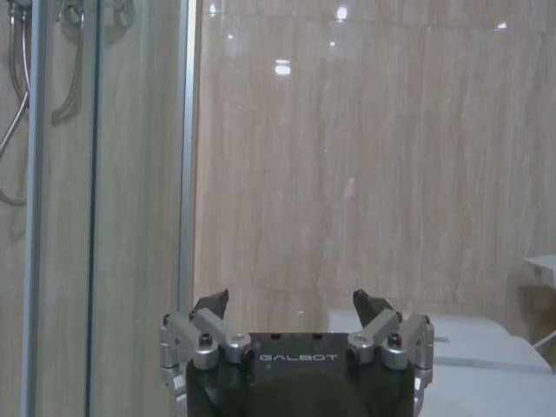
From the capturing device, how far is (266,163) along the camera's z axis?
2.610ft

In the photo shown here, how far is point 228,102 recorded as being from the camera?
2.677 ft

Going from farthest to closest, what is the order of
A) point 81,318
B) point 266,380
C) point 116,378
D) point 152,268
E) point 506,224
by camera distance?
point 506,224, point 152,268, point 116,378, point 81,318, point 266,380

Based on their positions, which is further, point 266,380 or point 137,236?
point 137,236

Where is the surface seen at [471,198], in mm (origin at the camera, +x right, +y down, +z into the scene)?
(527, -29, 761)

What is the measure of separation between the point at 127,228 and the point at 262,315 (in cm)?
39.8

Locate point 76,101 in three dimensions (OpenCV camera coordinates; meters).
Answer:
(-0.301, -0.124, 0.414)

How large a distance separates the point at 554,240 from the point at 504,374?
1.589 feet

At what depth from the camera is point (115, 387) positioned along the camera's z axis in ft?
1.767

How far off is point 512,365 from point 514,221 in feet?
1.314

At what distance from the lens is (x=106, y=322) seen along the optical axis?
0.490 metres

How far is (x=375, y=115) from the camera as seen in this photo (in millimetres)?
773

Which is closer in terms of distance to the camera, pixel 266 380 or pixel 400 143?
pixel 266 380

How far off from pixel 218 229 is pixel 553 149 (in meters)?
0.943

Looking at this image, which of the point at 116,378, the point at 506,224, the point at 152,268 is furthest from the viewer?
the point at 506,224

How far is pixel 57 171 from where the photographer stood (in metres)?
0.395

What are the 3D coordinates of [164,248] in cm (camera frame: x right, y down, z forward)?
(-29.4, 7.0, 71.6)

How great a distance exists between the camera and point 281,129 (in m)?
0.795

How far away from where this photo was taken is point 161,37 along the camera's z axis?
2.236ft

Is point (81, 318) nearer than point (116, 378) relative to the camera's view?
Yes

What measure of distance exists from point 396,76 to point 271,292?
57.0 cm

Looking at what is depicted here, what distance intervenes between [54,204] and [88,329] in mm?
156

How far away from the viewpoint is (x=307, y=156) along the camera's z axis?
0.785 m
